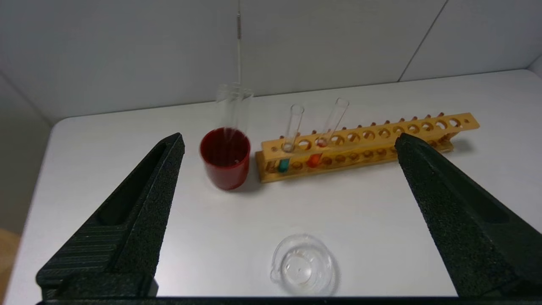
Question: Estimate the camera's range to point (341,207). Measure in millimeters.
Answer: 500 mm.

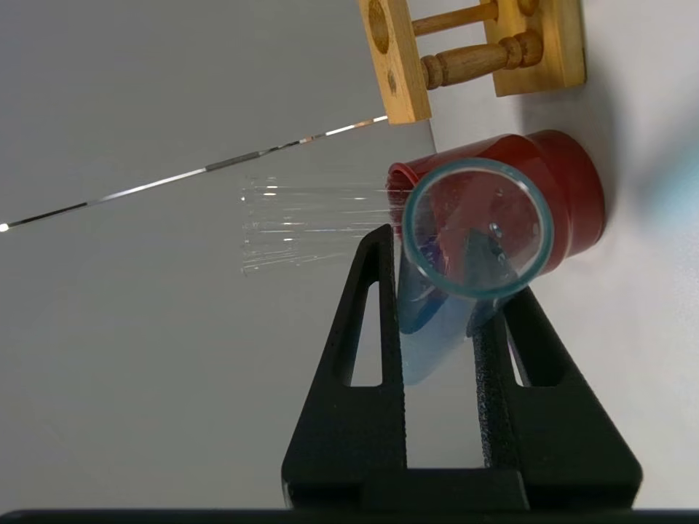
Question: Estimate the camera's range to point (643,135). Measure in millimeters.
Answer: 185 mm.

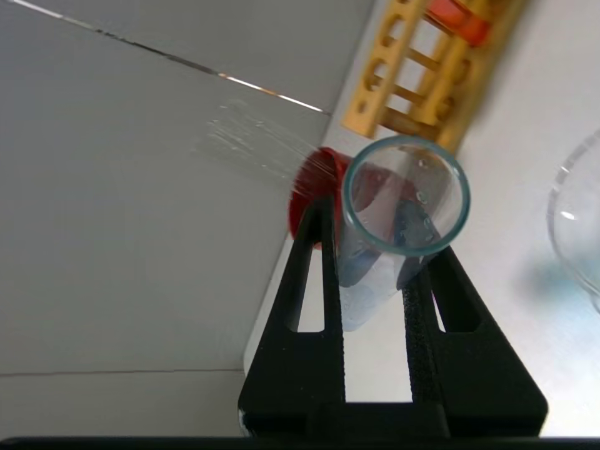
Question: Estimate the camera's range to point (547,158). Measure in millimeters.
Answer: 242 mm.

